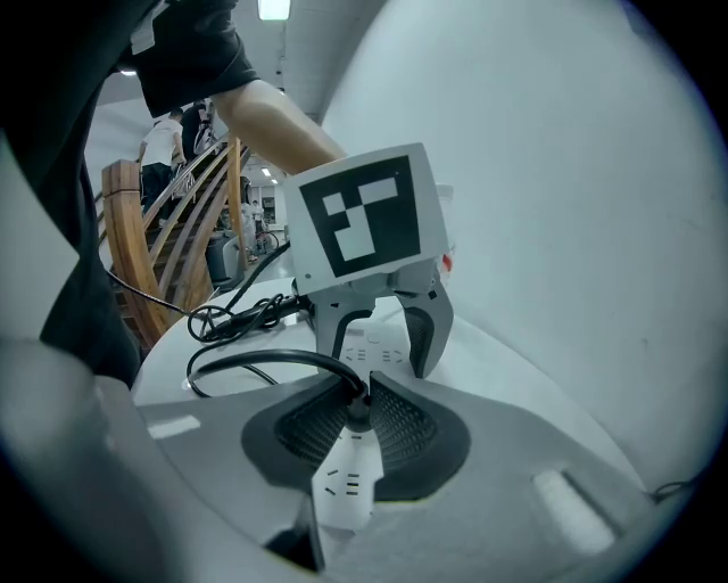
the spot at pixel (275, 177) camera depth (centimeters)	351
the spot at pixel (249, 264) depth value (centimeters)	257
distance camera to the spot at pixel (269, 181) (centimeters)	352
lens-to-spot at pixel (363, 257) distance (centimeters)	9
